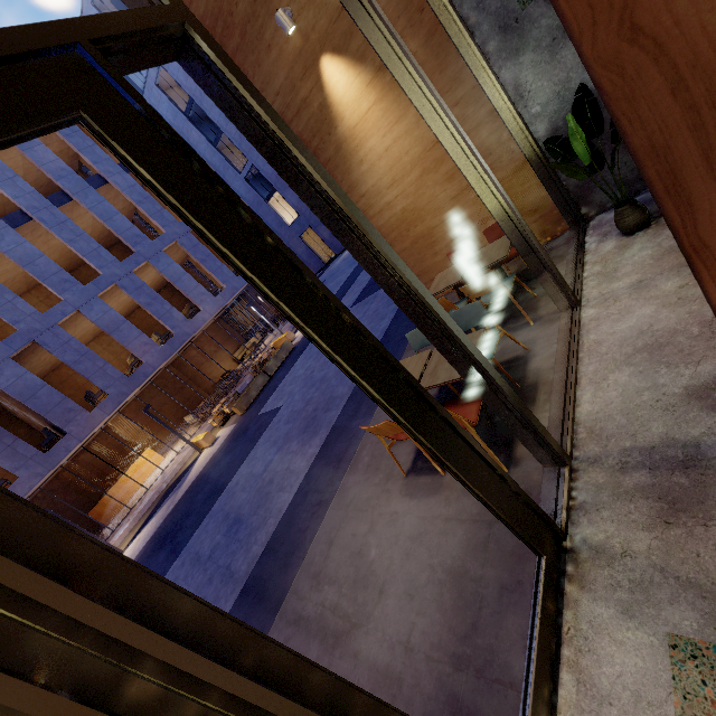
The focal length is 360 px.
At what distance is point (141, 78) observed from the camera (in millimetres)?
33875

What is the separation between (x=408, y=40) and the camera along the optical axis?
4.54 metres

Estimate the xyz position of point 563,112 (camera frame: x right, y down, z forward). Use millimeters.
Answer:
(2529, -3025, 4410)

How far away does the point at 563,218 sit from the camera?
523 cm

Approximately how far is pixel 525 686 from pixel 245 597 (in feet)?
15.4

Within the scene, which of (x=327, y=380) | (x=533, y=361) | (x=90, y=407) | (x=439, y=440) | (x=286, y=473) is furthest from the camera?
(x=90, y=407)

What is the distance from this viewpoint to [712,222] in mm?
1387

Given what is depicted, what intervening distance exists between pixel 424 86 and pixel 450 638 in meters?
4.34

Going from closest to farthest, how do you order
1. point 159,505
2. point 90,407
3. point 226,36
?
1. point 226,36
2. point 159,505
3. point 90,407

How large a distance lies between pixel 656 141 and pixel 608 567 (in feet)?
7.38

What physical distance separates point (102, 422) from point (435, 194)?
52.7ft

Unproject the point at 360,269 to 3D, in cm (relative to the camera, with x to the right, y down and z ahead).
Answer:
(15, -478, 1925)

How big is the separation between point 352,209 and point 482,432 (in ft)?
8.72

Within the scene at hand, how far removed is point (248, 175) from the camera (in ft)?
106

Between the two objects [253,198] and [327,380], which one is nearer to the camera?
[327,380]

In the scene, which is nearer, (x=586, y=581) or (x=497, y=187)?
(x=586, y=581)

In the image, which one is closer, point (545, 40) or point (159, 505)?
point (545, 40)

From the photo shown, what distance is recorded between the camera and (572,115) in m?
3.65

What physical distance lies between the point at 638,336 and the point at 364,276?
567 inches

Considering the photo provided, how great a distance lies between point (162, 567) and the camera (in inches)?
345

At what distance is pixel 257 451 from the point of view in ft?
32.3

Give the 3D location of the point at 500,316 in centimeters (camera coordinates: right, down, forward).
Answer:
(199, -59, 500)

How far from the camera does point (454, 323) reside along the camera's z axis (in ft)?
7.53
